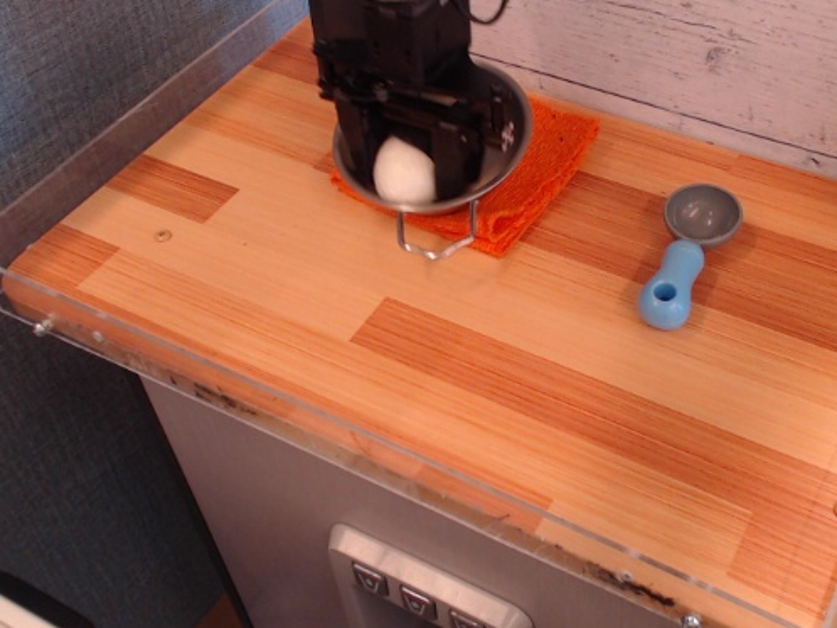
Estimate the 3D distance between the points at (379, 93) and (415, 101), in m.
0.019
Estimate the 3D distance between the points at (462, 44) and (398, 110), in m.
0.043
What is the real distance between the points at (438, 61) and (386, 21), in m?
0.033
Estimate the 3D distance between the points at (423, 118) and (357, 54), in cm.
4.2
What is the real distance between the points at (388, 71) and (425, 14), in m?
0.034
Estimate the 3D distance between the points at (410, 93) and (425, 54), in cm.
3.6
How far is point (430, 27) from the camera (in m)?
0.446
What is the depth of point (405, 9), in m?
0.432
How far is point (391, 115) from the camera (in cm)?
48.3
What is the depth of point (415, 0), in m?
0.425
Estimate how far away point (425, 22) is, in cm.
44.0
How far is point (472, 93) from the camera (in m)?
0.449
